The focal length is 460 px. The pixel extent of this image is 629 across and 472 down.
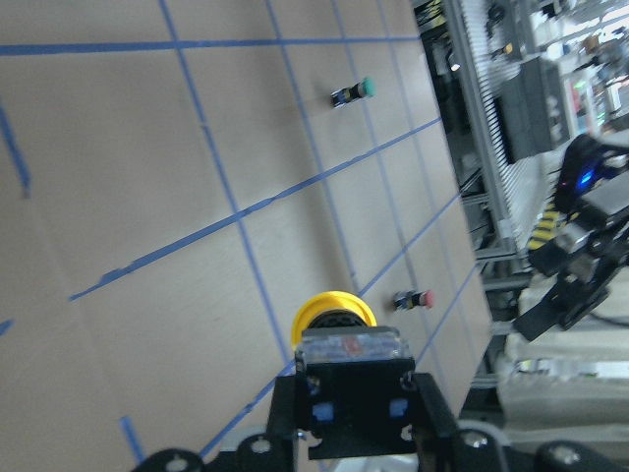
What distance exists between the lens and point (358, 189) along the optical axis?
0.932 metres

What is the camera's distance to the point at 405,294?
1.000 m

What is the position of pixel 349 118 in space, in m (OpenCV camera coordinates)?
(0.067, -0.250, 0.953)

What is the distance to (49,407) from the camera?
0.440 meters

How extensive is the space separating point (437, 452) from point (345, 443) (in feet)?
0.074

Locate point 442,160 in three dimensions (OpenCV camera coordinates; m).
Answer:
(0.360, -0.221, 1.309)

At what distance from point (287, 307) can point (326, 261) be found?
0.443 ft

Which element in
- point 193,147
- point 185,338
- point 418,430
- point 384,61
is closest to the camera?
point 418,430

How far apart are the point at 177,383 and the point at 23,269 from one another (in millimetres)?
219

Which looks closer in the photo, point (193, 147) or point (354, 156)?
point (193, 147)

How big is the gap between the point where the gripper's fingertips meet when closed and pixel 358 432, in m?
0.031

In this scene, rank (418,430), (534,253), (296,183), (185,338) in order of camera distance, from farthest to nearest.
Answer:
(296,183) > (185,338) > (534,253) > (418,430)

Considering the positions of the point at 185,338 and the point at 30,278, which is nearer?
the point at 30,278

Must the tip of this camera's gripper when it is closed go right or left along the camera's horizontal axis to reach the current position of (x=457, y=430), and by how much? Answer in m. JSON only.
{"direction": "right", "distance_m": 0.022}

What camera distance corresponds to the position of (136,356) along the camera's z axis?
51.9 cm

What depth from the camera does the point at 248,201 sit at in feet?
2.267

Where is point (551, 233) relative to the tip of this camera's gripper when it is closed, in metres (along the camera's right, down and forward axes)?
(0.201, -0.061, 0.254)

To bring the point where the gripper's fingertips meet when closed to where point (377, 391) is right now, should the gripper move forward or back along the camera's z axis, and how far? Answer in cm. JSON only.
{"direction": "back", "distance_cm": 2.6}

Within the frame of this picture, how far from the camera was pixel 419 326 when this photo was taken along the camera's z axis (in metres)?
1.049

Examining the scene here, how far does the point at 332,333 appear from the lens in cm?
15.2

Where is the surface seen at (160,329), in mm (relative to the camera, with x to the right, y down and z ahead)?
(-188, 111, 549)

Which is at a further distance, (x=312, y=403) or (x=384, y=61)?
(x=384, y=61)

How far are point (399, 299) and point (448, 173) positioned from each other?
0.520 metres

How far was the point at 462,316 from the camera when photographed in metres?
1.256

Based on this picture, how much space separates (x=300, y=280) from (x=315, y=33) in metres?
0.494

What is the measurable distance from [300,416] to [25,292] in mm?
409

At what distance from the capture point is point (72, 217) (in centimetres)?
48.5
